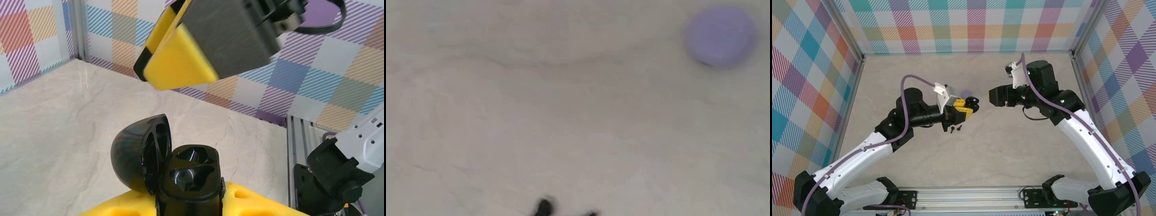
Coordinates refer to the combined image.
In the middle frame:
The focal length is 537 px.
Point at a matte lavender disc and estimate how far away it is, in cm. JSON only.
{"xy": [717, 34], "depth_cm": 41.2}
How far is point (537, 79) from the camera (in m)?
0.481
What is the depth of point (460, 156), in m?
0.487
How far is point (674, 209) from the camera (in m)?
0.381
